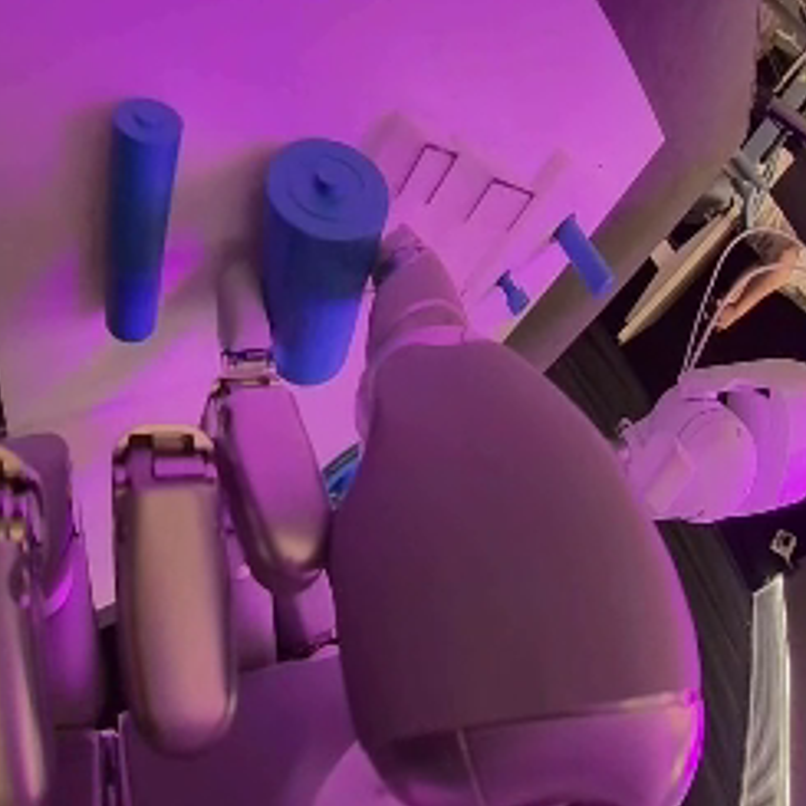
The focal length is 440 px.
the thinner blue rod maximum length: 0.05m
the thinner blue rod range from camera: 0.08m
